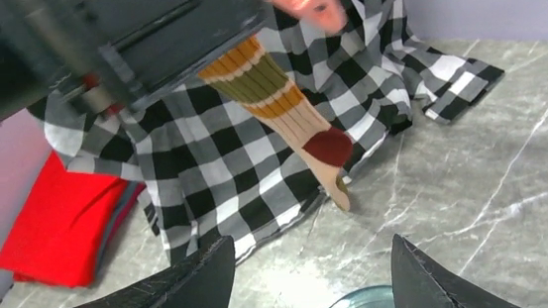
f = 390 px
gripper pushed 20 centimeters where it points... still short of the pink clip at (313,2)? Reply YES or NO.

NO

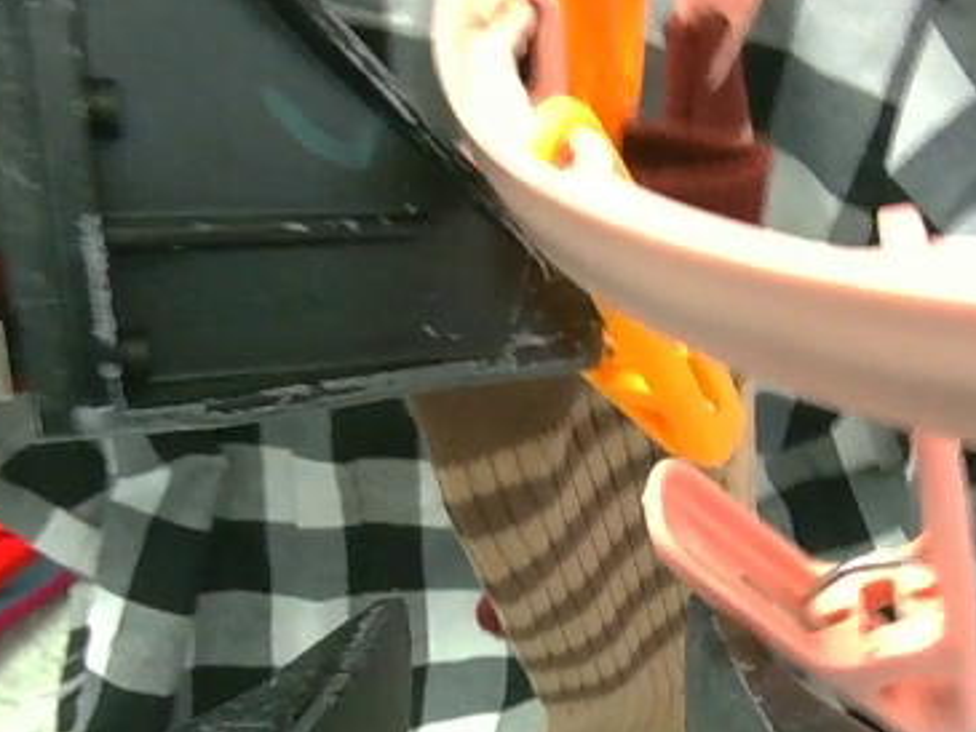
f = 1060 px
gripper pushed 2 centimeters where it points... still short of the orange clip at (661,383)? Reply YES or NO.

YES

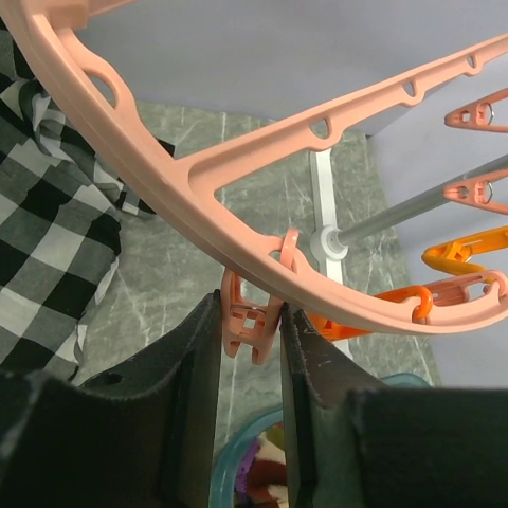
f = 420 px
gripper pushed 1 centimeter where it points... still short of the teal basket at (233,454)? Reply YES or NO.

YES

